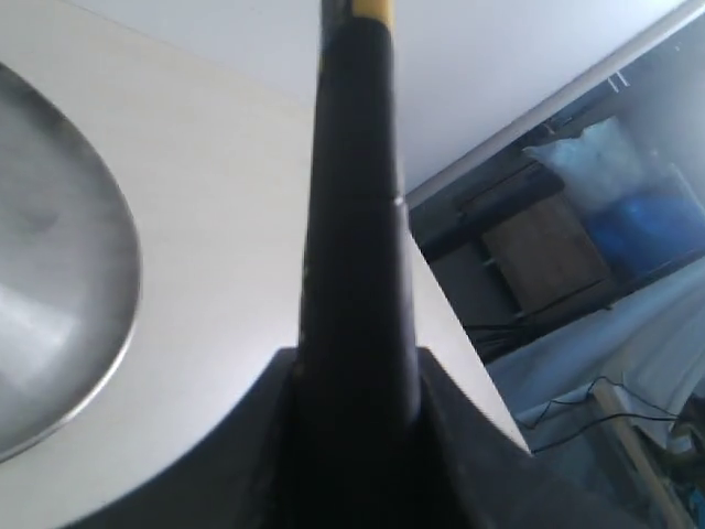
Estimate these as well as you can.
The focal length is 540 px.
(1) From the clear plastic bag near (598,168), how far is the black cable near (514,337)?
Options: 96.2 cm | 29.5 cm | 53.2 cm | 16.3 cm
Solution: 96.2 cm
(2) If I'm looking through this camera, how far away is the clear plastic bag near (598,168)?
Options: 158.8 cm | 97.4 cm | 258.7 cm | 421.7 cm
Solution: 258.7 cm
